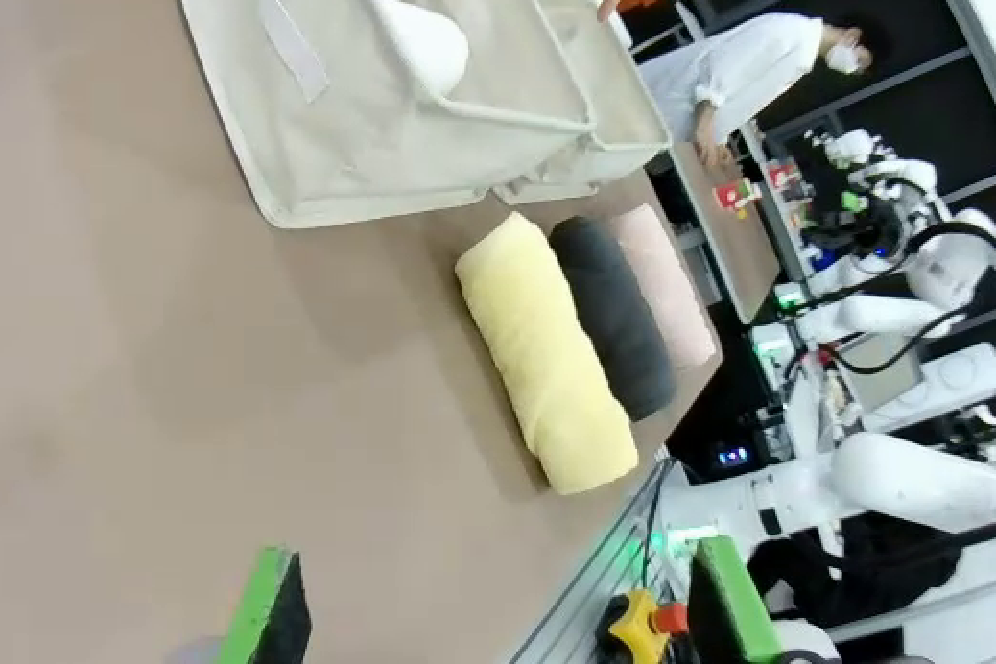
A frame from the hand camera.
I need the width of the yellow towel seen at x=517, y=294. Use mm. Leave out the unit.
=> 74
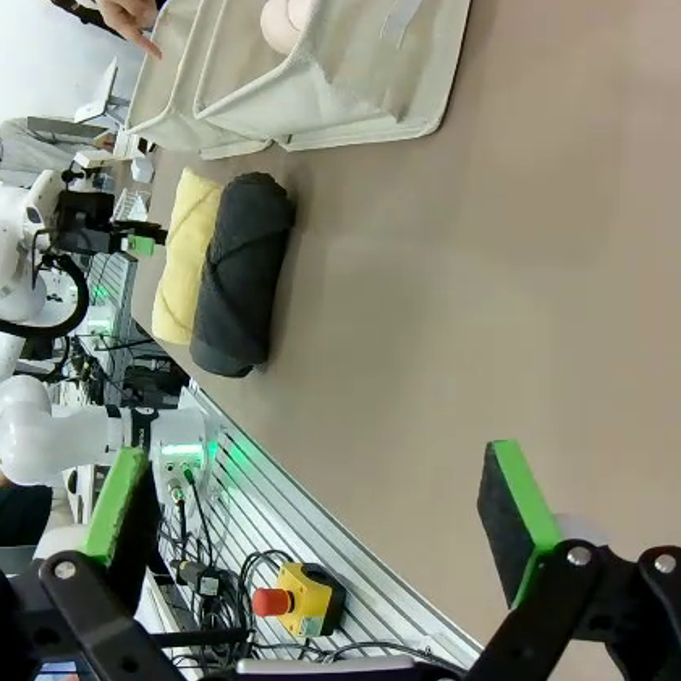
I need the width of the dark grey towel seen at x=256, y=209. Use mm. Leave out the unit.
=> 75
